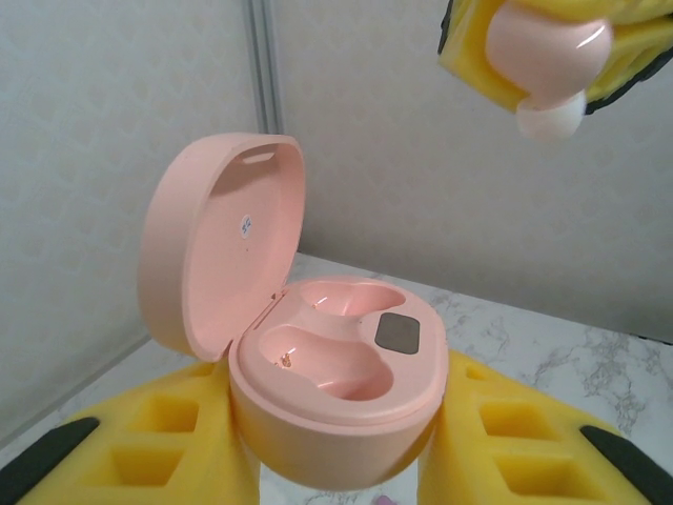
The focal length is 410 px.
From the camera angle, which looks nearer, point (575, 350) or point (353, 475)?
point (353, 475)

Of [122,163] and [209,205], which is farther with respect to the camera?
[122,163]

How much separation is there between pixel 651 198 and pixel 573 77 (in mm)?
610

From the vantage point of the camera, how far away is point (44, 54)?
0.43m

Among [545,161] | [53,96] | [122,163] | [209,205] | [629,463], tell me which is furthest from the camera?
[545,161]

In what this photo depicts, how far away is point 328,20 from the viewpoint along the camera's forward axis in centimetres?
64.8

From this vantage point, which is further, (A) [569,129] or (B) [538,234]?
(B) [538,234]

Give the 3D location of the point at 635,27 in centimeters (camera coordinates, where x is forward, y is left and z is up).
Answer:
(8.4, -6.3, 4.6)

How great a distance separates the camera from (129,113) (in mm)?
534

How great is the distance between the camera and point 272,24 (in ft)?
2.27

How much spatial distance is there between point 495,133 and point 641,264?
282mm

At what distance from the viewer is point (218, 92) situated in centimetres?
66.1

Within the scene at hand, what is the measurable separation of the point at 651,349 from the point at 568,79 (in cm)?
62.9

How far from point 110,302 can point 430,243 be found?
522mm

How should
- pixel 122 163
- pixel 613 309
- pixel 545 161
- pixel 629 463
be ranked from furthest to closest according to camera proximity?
pixel 613 309 > pixel 545 161 > pixel 122 163 > pixel 629 463

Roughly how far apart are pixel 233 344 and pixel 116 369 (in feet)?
1.88

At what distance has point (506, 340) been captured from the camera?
57.1 cm

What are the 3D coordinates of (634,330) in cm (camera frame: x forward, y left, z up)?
(63.1, -46.7, -12.3)

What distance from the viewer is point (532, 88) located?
74 mm

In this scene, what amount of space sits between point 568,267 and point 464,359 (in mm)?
652

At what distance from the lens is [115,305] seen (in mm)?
579

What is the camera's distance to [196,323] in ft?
0.23

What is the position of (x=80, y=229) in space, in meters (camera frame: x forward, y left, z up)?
(0.510, 0.319, 0.027)
